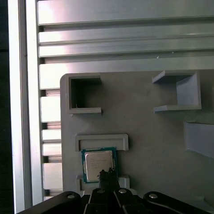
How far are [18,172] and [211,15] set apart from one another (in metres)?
0.299

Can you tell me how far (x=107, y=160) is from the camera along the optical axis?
0.187 meters

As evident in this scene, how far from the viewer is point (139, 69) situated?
0.213 m

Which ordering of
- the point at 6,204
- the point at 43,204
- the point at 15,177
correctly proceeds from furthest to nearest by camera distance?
the point at 6,204 > the point at 15,177 > the point at 43,204

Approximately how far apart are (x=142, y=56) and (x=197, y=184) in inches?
6.35

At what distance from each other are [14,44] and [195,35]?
0.221 m

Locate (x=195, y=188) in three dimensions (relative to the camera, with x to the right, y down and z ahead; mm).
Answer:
(101, 93, 203)

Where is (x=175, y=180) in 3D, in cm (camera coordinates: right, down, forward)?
(7.8, 8.4, 20.2)

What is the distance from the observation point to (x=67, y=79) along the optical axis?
166 millimetres

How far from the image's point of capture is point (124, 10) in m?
0.216

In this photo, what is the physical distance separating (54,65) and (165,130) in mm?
151

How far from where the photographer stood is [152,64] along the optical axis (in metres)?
0.214

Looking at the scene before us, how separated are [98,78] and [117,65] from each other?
50 millimetres

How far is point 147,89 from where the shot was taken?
0.675 feet

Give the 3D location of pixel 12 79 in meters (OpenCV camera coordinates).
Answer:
(-0.115, -0.033, 0.208)

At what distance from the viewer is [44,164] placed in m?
0.205

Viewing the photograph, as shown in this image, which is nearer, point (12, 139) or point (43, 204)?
point (43, 204)

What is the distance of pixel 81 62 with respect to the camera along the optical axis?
0.694 ft

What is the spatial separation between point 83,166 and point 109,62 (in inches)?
4.82

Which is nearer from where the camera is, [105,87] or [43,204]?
[43,204]

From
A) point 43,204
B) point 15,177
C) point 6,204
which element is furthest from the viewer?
point 6,204

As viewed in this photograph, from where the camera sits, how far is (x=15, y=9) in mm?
212
